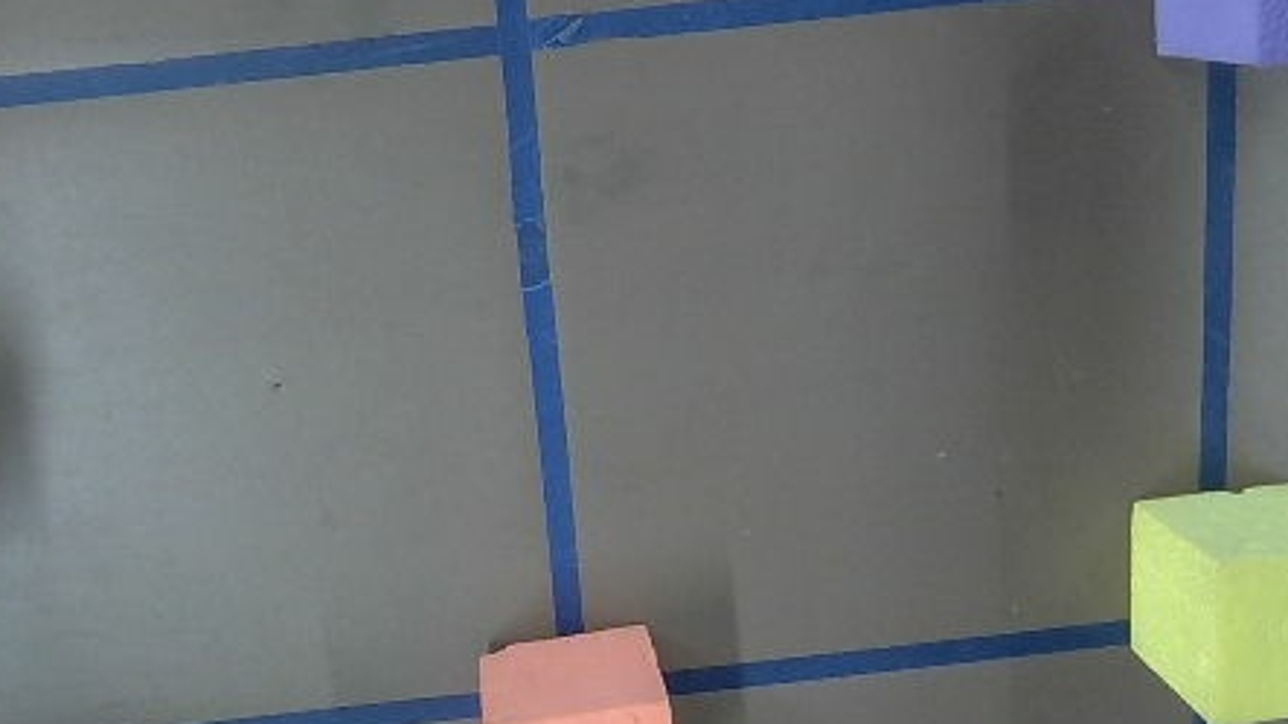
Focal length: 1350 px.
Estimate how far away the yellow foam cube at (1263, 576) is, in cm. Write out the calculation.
True size ≈ 7.8 cm
Edge pixels: (1255, 490), (1278, 716)
Size in pixels = √((1278 − 1255)² + (716 − 490)²) = 227 px
Distance from the camera = focal length × true size ÷ size in pixels = 1350 × 7.8 ÷ 227 = 46.4 cm
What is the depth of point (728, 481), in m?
0.482
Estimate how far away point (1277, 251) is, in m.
0.470
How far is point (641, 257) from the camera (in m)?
0.463
